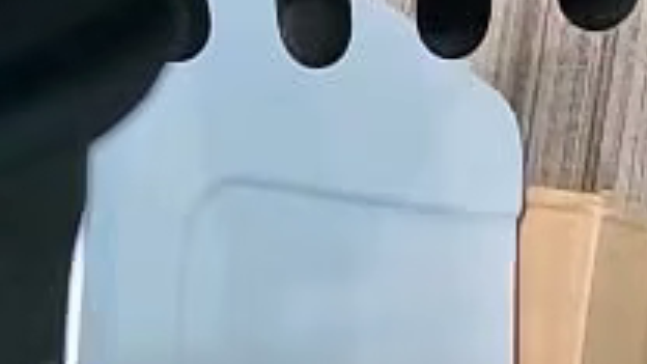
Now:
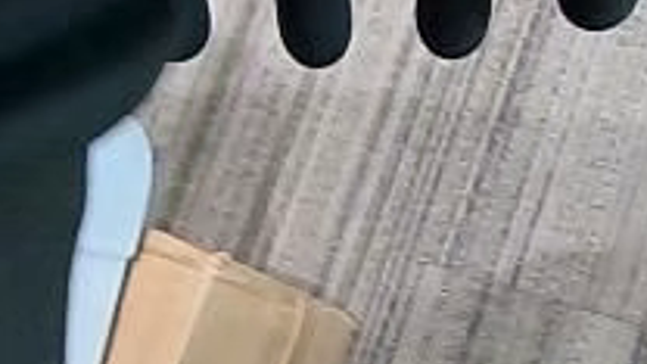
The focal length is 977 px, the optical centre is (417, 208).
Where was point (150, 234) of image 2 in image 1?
[530, 189]
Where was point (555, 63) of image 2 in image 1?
out of view
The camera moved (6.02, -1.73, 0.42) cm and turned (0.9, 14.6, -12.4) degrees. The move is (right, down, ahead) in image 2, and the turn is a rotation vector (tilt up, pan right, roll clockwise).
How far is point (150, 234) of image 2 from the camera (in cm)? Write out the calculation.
Match in image 1: (530, 189)
Lens distortion: small
Corrected for the turn = (530, 189) rotated by (-0.9, -14.6, 12.4) degrees = (281, 202)
Disparity in x = 281 - 150 = 131 px
Pixels from centre = 281 - 417 = -136 px
Depth = (focal length · move right - pixels from centre · move ahead) / disparity = (977 · 6.02 - (-136) · 0.42) / 131 = (5881.54 - (-57.12)) / 131 = 5938.66 / 131 = 45.3 cm
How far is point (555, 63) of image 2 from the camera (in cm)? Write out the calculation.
Match in image 1: out of view, so can't triangulate
Depth by eye ≈ 62.1 cm
